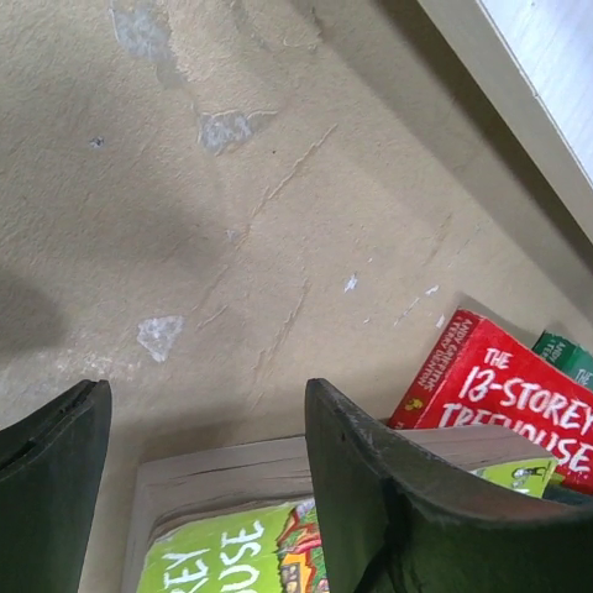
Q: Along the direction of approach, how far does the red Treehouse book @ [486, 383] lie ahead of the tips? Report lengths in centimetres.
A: 6.9 centimetres
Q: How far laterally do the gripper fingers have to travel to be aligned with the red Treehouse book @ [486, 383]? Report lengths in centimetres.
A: 13.6 centimetres right
